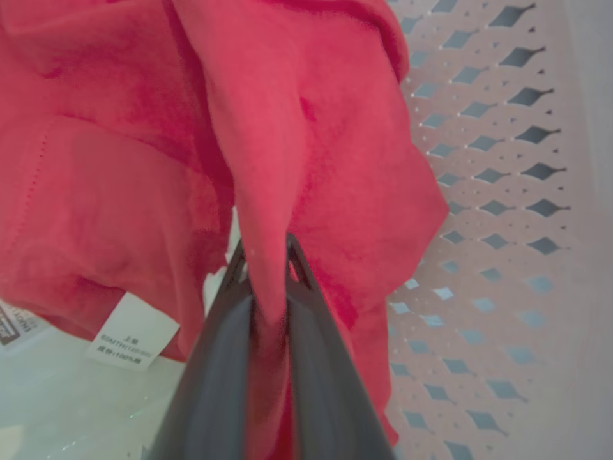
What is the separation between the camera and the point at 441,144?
12.2 cm

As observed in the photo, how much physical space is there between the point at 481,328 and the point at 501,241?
32mm

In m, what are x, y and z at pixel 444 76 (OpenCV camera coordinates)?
(0.048, -0.053, 0.110)

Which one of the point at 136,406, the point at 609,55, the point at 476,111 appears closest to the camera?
the point at 609,55

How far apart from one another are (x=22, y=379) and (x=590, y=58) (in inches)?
8.96

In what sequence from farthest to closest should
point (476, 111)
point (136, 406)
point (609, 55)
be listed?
point (136, 406) → point (476, 111) → point (609, 55)

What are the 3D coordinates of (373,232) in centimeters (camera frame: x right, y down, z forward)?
(2.3, 0.1, 11.0)

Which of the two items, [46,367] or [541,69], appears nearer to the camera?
[541,69]

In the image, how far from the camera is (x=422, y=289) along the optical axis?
0.135 meters

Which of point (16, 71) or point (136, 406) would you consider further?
point (136, 406)

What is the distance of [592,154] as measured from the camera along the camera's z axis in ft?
0.301

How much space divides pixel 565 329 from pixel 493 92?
77mm

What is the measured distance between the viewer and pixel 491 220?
118 mm

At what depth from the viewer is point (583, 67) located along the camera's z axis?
85 mm

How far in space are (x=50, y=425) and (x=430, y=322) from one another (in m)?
0.169

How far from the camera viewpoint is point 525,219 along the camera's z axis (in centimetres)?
11.0

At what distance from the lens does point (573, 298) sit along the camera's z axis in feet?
0.332

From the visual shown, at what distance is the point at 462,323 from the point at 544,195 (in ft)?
0.170

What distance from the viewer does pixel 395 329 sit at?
136 mm

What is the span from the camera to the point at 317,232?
10.8 cm

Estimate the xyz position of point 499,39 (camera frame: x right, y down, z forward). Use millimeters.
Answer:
(57, -57, 94)

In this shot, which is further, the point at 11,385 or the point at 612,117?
the point at 11,385

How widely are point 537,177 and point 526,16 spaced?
0.047 meters
